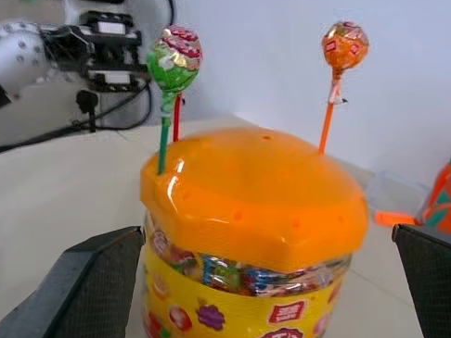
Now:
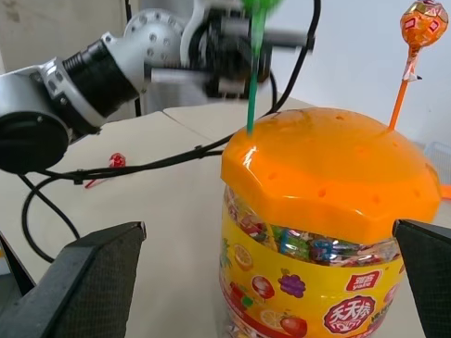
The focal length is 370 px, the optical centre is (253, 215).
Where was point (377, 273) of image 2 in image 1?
[302, 303]
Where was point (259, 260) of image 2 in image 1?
[175, 289]
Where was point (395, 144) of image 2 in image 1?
[322, 168]
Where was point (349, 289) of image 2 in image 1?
[272, 321]
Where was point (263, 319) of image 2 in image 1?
out of view
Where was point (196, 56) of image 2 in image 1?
moved
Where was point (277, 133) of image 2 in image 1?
[199, 151]
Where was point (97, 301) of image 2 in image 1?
on the gripper
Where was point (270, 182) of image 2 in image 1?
[184, 203]
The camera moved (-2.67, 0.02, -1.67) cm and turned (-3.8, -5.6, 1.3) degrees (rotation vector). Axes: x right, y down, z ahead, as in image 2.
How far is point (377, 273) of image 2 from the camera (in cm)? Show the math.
In image 1: (302, 303)
Lens distortion: small
Corrected for the turn = (302, 303) rotated by (3.8, 5.6, -1.3) degrees = (340, 277)
Shift in x = 340 − 377 = -37 px
Pixels from centre = 340 − 253 = 87 px
Depth = (focal length × move right − pixels from centre × move ahead) / shift = (370 × (-2.67) − 87 × (-1.67)) / (-37) = (-987.9 − (-145.29)) / (-37) = -842.61 / (-37) = 22.8 cm
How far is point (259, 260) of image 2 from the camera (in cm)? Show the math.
In image 1: (175, 289)
Lens distortion: small
Corrected for the turn = (175, 289) rotated by (3.8, 5.6, -1.3) degrees = (214, 264)
Shift in x = 214 − 259 = -45 px
Pixels from centre = 214 − 253 = -39 px
Depth = (focal length × move right − pixels from centre × move ahead) / shift = (370 × (-2.67) − (-39) × (-1.67)) / (-45) = (-987.9 − 65.13) / (-45) = -1053.03 / (-45) = 23.4 cm
